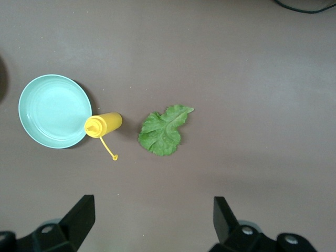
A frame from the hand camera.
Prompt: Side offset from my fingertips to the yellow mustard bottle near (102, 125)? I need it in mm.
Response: It comes to 124 mm to the left.

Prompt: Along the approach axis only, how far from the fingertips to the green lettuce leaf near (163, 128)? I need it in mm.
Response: 391 mm forward.

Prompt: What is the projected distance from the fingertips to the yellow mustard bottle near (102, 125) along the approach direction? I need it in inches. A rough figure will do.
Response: About 10 in along the axis.

